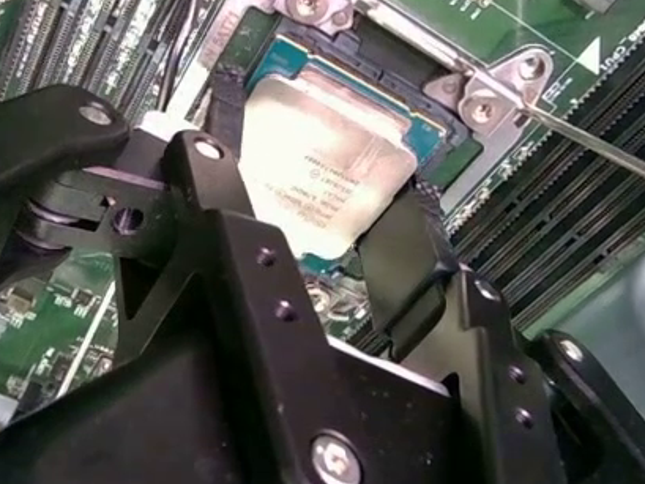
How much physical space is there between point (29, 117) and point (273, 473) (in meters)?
0.063

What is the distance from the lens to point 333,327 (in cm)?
19.1

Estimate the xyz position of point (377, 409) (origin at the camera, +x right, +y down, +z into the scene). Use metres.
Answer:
(0.007, 0.022, 0.083)

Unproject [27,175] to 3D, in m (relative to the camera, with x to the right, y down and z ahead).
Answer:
(-0.040, -0.009, 0.082)

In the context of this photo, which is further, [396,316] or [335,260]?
[335,260]

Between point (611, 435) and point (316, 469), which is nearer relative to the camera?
point (316, 469)

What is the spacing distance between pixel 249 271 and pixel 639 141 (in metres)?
0.114

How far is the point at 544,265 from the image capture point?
0.577ft

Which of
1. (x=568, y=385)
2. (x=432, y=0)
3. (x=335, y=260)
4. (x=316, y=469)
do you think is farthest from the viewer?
(x=335, y=260)

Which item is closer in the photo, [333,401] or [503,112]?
[333,401]

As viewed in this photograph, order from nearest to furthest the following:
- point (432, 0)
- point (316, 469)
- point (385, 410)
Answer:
1. point (316, 469)
2. point (385, 410)
3. point (432, 0)

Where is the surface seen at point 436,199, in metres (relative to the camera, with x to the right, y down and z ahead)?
(0.026, -0.010, 0.150)

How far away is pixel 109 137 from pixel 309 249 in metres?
0.074

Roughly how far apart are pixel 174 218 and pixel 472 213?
0.088 m

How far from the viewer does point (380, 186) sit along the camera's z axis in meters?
0.151

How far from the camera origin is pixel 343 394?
0.072 m

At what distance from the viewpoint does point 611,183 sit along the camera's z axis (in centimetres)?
16.1

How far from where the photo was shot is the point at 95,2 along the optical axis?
0.128 metres

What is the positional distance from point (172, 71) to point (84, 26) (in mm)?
22

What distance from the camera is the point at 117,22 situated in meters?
0.132

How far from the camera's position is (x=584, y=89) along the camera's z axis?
146 mm

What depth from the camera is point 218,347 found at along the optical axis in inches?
2.98

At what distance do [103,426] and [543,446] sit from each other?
56mm
